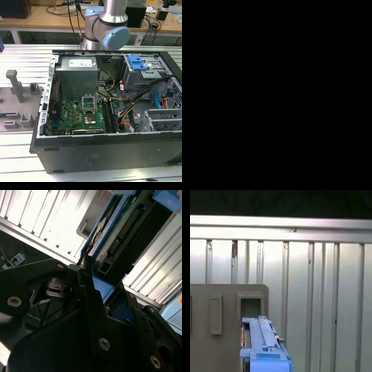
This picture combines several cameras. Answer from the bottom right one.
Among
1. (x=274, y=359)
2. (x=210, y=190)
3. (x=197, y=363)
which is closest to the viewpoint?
(x=274, y=359)

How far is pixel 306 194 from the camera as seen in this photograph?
1296 mm

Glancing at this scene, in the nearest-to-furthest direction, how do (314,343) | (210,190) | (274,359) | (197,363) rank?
(274,359), (197,363), (314,343), (210,190)

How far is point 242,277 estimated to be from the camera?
0.464 m

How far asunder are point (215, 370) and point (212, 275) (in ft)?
0.483

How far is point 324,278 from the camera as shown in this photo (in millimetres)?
483

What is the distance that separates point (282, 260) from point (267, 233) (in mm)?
47

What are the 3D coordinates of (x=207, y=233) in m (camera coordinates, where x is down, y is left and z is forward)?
(-0.074, 0.114, 0.455)

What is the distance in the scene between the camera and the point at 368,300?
49.2 centimetres

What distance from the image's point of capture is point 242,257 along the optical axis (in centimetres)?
46.4

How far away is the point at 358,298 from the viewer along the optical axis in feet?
1.609

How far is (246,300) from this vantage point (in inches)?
17.19

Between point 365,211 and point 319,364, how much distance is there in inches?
39.36

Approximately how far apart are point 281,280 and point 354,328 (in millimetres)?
139

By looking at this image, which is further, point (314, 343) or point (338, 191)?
point (338, 191)

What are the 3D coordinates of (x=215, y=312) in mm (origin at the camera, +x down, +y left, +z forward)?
(47, 98, 443)

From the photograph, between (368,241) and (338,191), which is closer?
(368,241)

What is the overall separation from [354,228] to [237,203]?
34.27 inches

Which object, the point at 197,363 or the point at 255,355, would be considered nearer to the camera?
the point at 255,355

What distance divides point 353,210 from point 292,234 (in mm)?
934

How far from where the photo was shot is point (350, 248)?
485 millimetres

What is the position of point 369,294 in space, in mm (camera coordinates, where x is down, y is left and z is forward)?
(22, -138, 492)

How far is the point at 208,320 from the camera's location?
0.449 m
